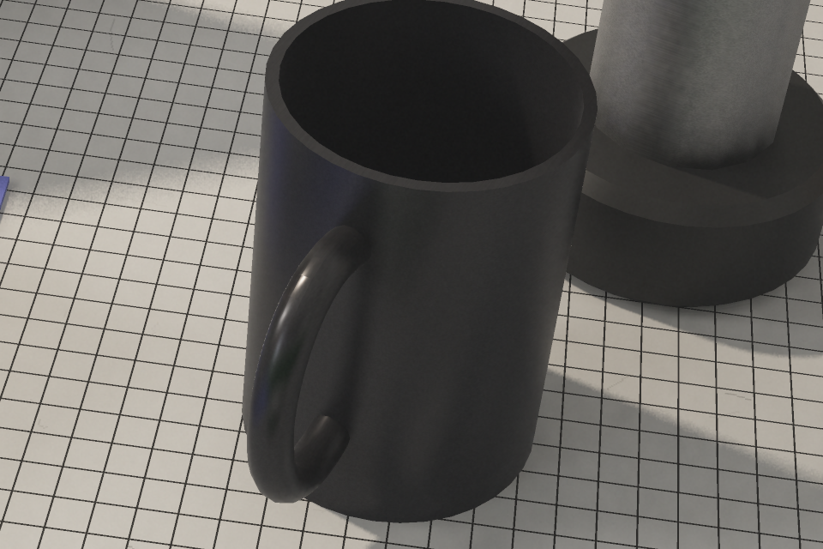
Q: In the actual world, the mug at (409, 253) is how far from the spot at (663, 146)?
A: 0.129m
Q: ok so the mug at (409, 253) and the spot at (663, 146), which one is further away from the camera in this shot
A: The spot at (663, 146)
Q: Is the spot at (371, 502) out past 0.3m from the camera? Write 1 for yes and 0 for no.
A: 1
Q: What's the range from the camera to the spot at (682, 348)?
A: 0.568m
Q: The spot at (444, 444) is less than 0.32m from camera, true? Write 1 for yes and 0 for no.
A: 0
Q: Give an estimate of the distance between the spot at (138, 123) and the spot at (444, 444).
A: 0.168m
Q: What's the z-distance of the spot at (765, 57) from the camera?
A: 0.550m
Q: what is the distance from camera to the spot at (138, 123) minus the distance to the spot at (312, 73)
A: 0.120m
